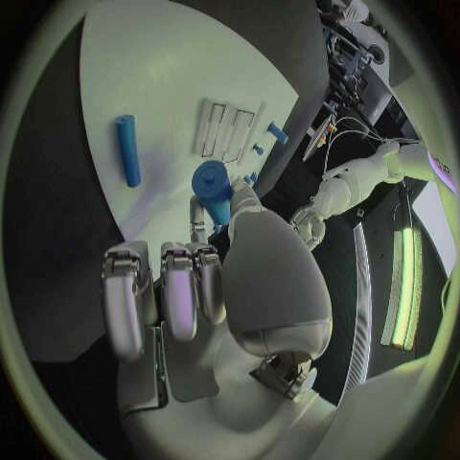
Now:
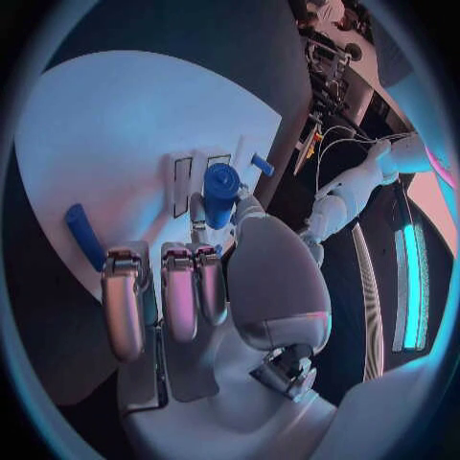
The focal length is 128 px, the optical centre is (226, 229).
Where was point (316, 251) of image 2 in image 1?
[318, 227]
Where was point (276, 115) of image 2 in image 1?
[293, 93]
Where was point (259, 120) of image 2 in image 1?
[278, 93]
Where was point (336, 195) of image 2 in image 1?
[343, 179]
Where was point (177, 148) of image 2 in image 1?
[214, 96]
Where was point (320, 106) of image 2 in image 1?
[337, 97]
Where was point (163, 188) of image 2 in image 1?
[196, 127]
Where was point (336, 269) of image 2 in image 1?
[334, 262]
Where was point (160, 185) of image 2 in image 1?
[195, 124]
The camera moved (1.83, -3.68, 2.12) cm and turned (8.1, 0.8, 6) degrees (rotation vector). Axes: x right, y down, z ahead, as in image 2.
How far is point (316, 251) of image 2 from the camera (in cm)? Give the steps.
In image 1: (318, 227)
Lens distortion: too large to triangulate
Depth: about 29.6 cm
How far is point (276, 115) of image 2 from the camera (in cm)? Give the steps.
In image 1: (293, 93)
Lens distortion: too large to triangulate
Depth: about 21.7 cm
